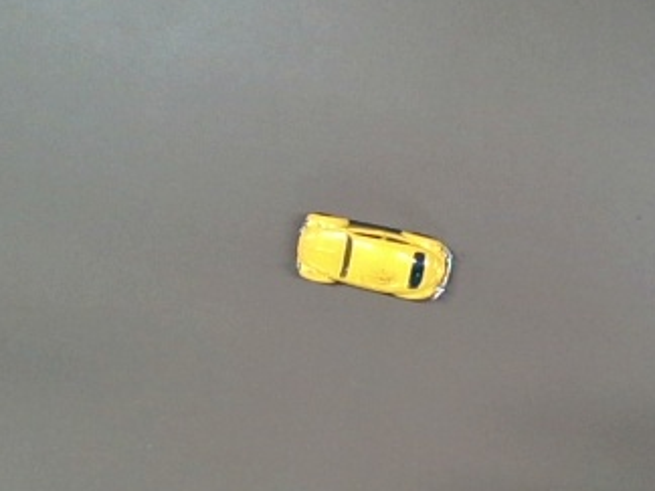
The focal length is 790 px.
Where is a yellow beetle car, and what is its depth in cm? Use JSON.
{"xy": [407, 265], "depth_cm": 54.1}
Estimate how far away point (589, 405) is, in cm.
59.0
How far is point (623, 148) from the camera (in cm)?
55.5
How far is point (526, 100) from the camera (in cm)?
55.1
